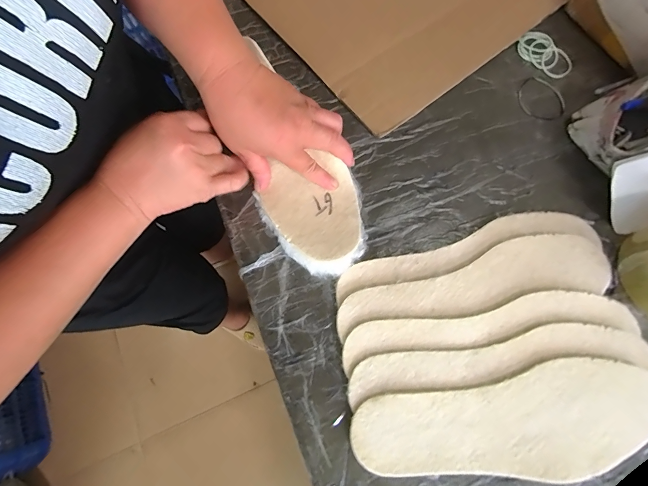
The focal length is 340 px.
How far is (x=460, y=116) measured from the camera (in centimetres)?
40.8

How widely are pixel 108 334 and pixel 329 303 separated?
1023 mm

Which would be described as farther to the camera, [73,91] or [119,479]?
[119,479]

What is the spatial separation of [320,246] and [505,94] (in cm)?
31.2

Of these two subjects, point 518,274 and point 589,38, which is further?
point 589,38

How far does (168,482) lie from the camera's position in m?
1.095

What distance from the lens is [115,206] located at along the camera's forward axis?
28.0 cm

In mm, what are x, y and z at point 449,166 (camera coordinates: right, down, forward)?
(147, -91, 393)

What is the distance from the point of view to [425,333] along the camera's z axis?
324 mm

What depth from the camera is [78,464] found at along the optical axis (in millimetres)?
984

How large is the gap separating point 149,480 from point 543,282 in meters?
1.231

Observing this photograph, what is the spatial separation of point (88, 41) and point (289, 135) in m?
0.152

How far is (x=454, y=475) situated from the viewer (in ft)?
1.009

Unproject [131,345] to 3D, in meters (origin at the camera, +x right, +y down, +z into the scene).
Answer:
(-0.592, 0.311, 1.078)

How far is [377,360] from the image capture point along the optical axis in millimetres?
317

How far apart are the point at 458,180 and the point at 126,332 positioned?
1093 millimetres

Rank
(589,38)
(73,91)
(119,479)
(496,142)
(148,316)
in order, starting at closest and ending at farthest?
(73,91)
(496,142)
(589,38)
(148,316)
(119,479)

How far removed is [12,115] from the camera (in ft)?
0.600

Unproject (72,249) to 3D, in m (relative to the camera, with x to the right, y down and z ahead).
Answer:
(-0.196, 0.004, 0.268)

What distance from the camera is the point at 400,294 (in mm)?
336

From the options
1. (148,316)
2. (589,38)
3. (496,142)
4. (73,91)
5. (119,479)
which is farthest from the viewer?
(119,479)

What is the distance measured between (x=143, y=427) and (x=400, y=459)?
95.7cm
